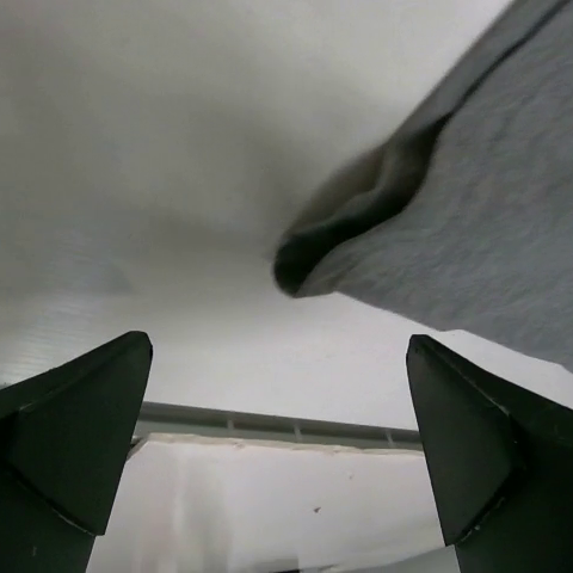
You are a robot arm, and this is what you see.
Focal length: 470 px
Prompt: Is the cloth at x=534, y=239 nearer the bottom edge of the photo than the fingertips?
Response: No.

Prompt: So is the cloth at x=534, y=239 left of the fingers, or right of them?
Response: Right.

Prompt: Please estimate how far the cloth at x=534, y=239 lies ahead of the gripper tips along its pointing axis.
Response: 51 mm.

